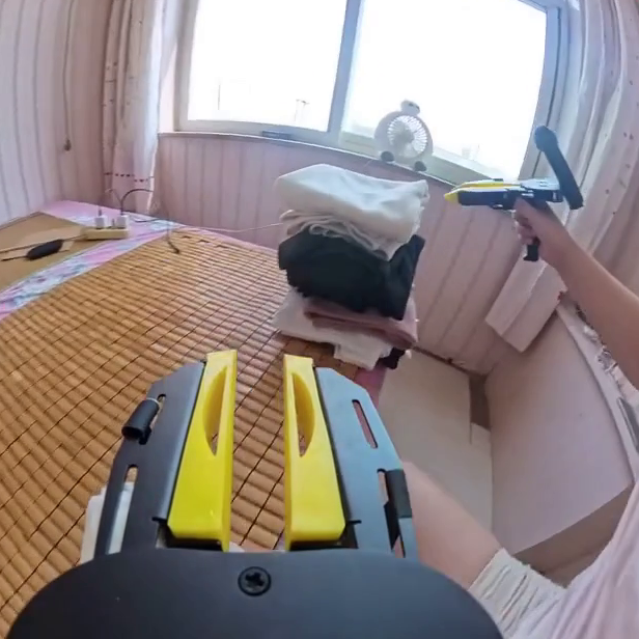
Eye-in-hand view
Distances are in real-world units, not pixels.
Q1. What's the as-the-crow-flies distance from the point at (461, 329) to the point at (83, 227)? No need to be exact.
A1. 215 cm

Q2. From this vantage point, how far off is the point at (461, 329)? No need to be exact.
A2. 172 cm

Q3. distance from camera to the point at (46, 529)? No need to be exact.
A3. 22 cm

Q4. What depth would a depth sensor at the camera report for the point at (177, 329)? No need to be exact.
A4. 65 cm

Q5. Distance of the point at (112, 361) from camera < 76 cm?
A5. yes

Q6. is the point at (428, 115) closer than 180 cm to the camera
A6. yes

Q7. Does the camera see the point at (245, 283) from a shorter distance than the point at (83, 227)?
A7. yes

